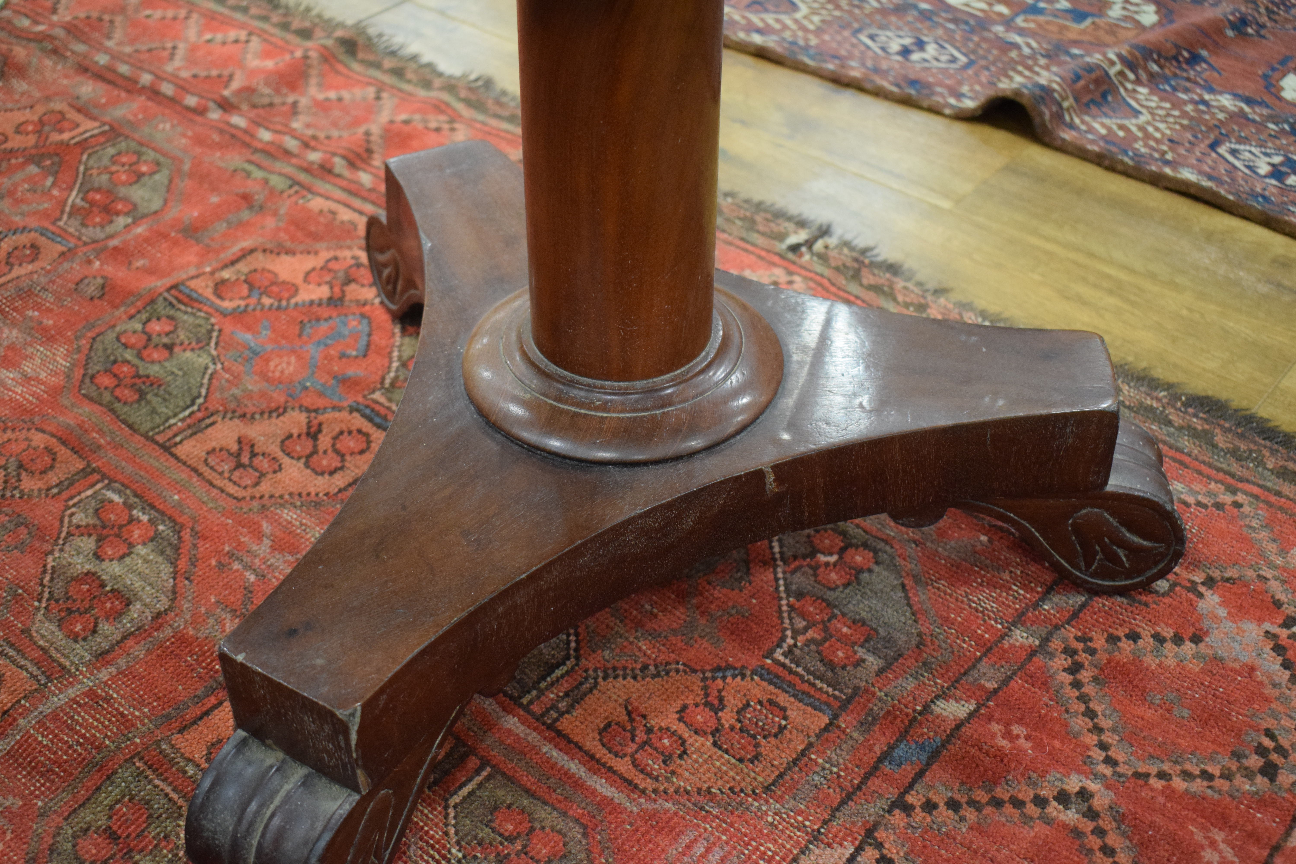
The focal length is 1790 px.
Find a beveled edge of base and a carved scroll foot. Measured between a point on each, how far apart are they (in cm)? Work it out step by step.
Beveled edge of base: pixel (623, 403), depth ≈ 102.0 cm
Carved scroll foot: pixel (1103, 521), depth ≈ 107.6 cm
Difference across the image ≈ 29.6 cm
Depth difference = 107.6 - 102.0 = 5.6 cm
Distance = sqrt(difference across the image^2 + depth difference^2) = sqrt(29.6^2 + 5.6^2) = 30.1 cm
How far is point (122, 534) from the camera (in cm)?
113.3
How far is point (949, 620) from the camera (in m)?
1.09
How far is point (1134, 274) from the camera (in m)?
1.43
